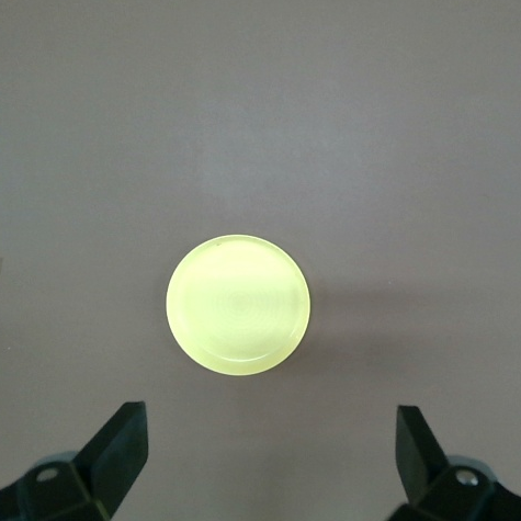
> How far away along the pointing direction is the bright round disc at (x=238, y=298) from the gripper fingertips?
A. 15.6 inches B. 9.2 inches C. 26.5 inches D. 44.8 inches
A.
> The bright round disc at (x=238, y=298) sits on which side of the fingers, left or right?
A. right B. left
B.
